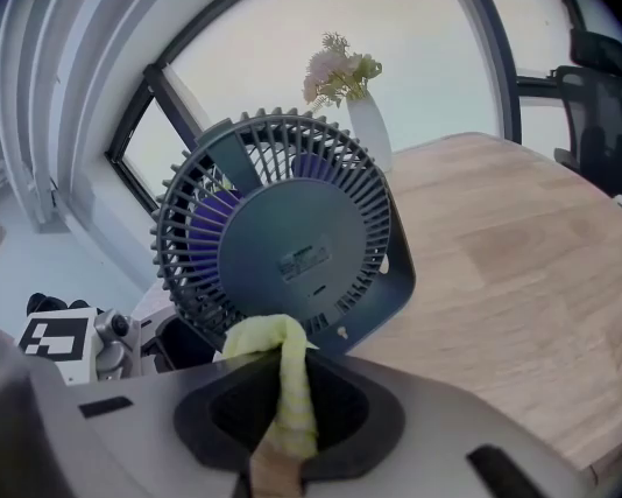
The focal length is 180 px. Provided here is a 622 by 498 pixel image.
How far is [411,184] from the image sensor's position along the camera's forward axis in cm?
31.8

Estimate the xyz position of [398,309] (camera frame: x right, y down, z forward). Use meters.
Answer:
(0.084, 0.056, 0.153)

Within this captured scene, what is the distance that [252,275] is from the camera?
80 mm

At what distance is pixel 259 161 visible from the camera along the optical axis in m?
0.071

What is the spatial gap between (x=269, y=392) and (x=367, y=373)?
2.15 inches

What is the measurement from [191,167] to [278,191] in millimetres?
38

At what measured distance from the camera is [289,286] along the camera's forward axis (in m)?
0.090

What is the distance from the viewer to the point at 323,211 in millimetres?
85

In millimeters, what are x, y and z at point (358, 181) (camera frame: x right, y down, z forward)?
(26, -37, 92)

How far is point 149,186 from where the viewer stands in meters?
1.150

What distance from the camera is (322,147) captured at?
7.9 centimetres

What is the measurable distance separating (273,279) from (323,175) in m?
0.057

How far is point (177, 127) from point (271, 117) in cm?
124.1

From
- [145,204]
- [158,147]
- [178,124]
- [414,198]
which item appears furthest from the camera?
[145,204]

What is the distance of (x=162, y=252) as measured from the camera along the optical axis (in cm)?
6.3

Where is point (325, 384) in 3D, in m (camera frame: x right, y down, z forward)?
(0.009, 0.069, 0.076)

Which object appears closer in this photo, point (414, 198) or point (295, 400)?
point (295, 400)

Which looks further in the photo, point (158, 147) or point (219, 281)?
point (158, 147)

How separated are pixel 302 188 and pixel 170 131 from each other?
4.650ft

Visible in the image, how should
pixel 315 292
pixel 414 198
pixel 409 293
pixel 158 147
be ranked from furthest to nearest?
pixel 158 147, pixel 414 198, pixel 409 293, pixel 315 292

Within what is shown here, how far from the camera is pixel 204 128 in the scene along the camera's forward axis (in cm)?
86.3

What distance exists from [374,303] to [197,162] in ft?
0.576

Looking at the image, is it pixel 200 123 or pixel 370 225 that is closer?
pixel 370 225
